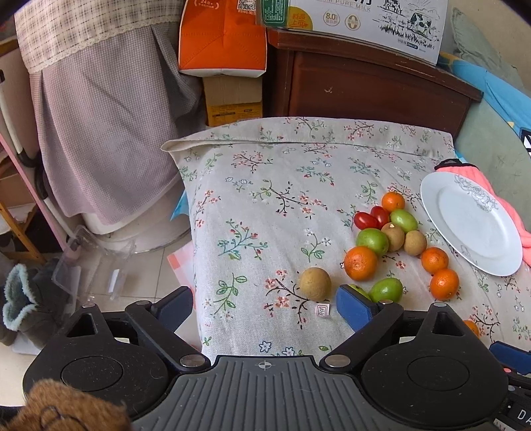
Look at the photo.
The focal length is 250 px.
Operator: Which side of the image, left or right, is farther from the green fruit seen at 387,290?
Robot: left
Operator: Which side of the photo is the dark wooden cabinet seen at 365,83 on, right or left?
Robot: right
